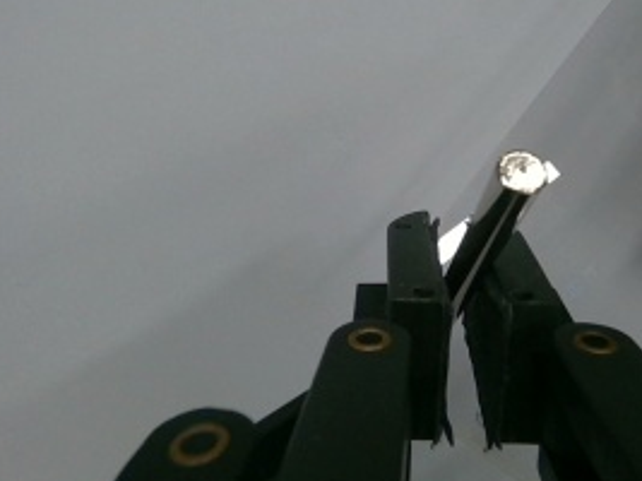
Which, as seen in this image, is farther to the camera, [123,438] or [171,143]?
[171,143]

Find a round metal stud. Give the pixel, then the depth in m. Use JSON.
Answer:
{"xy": [522, 167], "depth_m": 0.074}

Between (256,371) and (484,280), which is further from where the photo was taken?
(256,371)

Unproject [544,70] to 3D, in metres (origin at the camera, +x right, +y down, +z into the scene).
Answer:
(0.088, -0.067, 0.194)

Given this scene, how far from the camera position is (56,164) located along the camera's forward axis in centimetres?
18.0

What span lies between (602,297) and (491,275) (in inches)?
3.25

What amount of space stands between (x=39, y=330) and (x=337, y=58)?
134 mm

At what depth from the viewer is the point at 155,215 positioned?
16.8cm

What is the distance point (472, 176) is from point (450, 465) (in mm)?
90

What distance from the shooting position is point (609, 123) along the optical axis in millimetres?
178

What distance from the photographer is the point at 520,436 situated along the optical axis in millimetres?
76

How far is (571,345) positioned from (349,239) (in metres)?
0.097

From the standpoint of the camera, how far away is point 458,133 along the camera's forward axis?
18.0cm

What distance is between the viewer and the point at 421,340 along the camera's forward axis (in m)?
0.079

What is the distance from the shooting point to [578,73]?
0.632ft

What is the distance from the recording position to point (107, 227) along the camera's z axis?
0.166 meters

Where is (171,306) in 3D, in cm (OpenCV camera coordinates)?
(-4.1, 1.8, 15.2)

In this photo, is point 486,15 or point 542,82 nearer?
point 542,82
